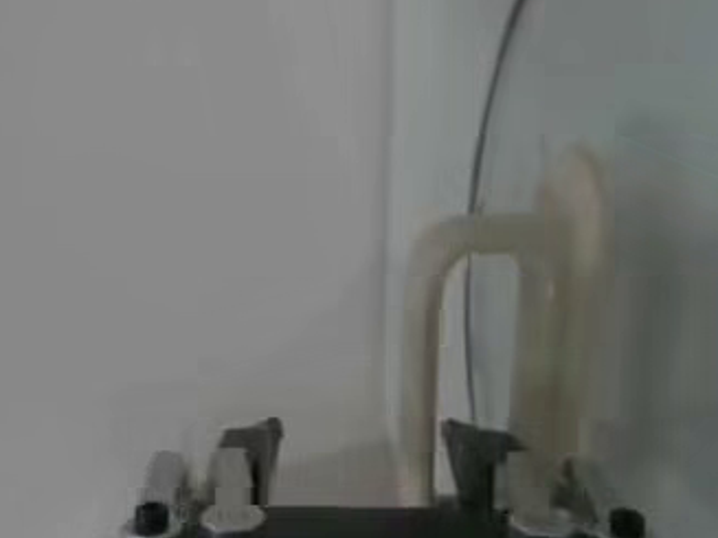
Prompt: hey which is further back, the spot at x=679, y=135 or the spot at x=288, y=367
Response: spot at x=288, y=367

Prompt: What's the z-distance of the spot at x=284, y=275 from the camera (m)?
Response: 0.543

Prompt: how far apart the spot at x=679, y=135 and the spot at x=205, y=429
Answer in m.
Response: 0.475

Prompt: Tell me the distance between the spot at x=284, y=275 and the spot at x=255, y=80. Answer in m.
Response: 0.144

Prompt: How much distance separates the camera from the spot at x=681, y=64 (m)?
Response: 0.173

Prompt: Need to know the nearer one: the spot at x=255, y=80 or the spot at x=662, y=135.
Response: spot at x=662, y=135

